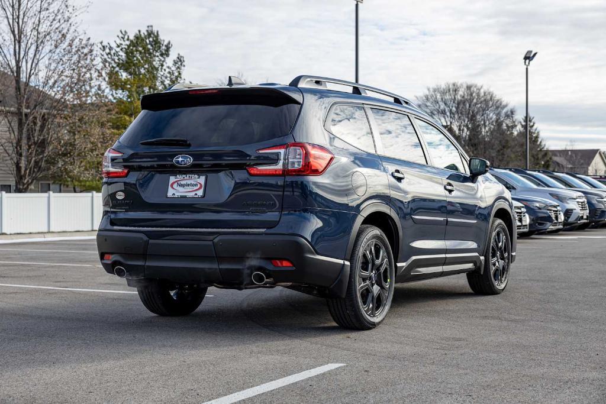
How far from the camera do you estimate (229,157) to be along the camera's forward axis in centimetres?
590

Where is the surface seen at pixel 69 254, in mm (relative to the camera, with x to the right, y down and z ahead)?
(-4677, 1043, 15852)

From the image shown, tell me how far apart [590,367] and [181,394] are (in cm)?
264

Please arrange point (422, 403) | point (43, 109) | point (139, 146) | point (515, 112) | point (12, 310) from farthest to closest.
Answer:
point (515, 112) → point (43, 109) → point (12, 310) → point (139, 146) → point (422, 403)

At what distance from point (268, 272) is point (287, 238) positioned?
12.0 inches

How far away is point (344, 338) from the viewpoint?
6098 millimetres

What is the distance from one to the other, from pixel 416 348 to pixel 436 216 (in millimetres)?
2036

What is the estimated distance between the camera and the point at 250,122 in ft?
19.9

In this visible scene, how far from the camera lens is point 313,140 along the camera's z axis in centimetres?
598

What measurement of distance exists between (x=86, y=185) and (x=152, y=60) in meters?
12.3

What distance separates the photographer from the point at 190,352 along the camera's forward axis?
219 inches

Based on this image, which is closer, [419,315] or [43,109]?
[419,315]

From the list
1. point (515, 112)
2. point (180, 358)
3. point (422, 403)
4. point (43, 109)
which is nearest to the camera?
point (422, 403)

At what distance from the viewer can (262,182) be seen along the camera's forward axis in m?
5.81

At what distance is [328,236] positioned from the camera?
5934 millimetres

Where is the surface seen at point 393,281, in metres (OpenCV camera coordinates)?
(0.77, 0.68, 6.77)

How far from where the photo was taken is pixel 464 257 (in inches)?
318

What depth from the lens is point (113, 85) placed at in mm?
46062

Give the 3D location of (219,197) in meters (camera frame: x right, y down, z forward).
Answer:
(-0.63, -0.04, 5.92)

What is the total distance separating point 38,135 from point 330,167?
2667 cm

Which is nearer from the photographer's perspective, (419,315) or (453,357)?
(453,357)

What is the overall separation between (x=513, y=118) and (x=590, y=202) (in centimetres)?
5712

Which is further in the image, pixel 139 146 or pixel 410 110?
pixel 410 110
